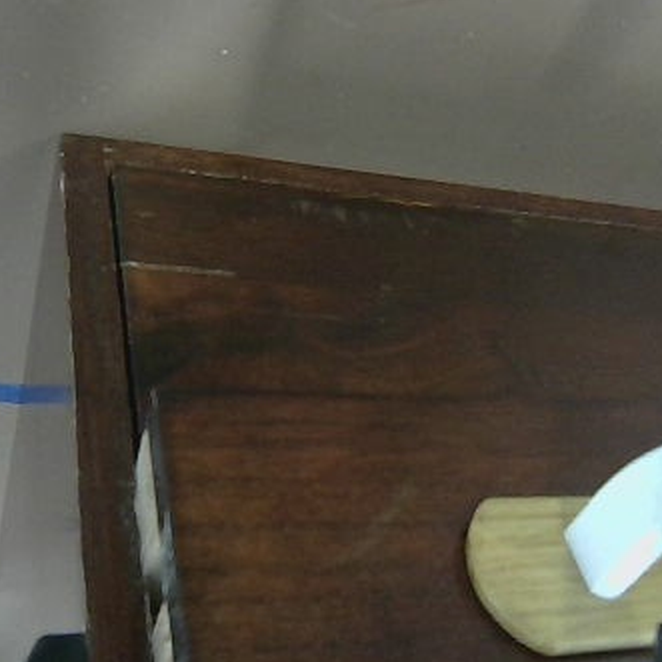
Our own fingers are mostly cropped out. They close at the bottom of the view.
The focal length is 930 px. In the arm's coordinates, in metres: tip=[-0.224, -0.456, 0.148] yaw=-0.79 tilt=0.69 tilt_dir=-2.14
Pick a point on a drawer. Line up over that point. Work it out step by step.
Drawer: pixel (449, 421)
Where the gripper would land: (365, 656)
Gap right in the image ≈ 0.033 m
Gap up in the image ≈ -0.007 m, ignoring height (the point only appears above the landing spot because of the viewpoint)
Image right, in the arm's axes = (cos(yaw), sin(yaw)) = (cos(-0.79), sin(-0.79)) = (0.704, -0.710)
Image up, in the arm's axes = (-sin(yaw), cos(yaw)) = (0.710, 0.704)
Move = gap right × image right + gap up × image up = 0.033 × (0.704, -0.710) + (-0.007) × (0.710, 0.704) = (0.018, -0.028) m
New position = tip + move = (-0.224, -0.456) + (0.018, -0.028) = (-0.206, -0.484) m
Length of the move = √(0.018² + (-0.028)²) = 0.033 m
Lined up already (within 0.02 m)? 0.033 ≥ 0.02, so no
